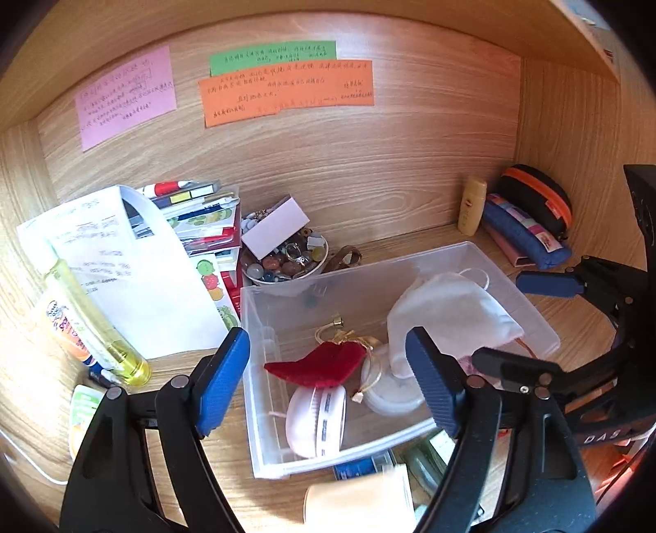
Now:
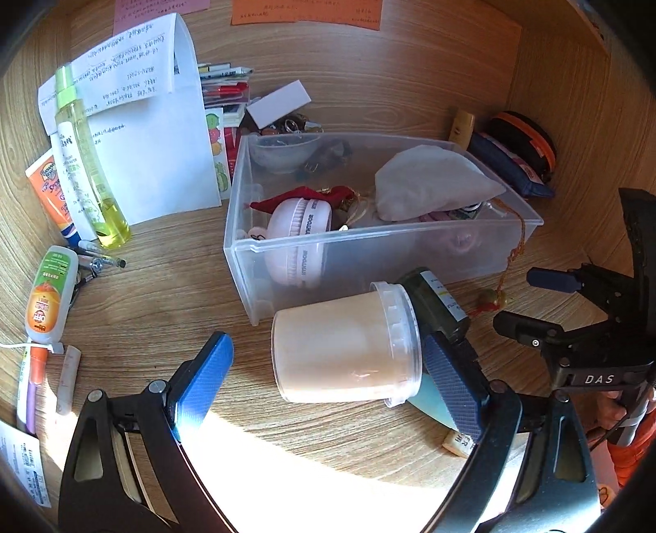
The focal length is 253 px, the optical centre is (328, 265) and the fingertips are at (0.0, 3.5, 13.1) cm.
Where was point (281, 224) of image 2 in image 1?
[299, 421]
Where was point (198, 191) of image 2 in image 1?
[207, 334]
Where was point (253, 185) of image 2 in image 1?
[264, 329]
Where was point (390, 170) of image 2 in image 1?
[402, 316]
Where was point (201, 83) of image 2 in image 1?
[181, 236]
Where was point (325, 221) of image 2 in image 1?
[339, 418]
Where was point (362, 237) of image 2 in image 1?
[374, 451]
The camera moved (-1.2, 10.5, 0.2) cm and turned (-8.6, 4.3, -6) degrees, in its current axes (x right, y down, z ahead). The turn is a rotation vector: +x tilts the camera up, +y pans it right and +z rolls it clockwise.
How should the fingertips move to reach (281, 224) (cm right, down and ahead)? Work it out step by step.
In image 1: (299, 421)
Lens distortion: too large to triangulate
Depth ≈ 14.8 cm
Right of the camera = (x − centre x) × depth / focal length = (281 − 328) × 14.8 / 253 = -2.7 cm
Down from the camera = (y − centre y) × depth / focal length = (224 − 265) × 14.8 / 253 = -2.4 cm
Offset = (right, down, depth) − fingertips = (-2.7, -2.4, 14.8) − (0.0, 3.5, 13.1) = (-2.7, -5.9, 1.7) cm
Between the fingers? no
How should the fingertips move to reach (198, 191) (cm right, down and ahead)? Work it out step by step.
In image 1: (207, 334)
Lens distortion: too large to triangulate
Depth ≈ 24.2 cm
Right of the camera ≈ -14.3 cm
Down from the camera ≈ -8.1 cm
Offset = (right, down, depth) − fingertips = (-14.3, -8.1, 24.2) − (0.0, 3.5, 13.1) = (-14.3, -11.6, 11.1) cm
Between the fingers? no
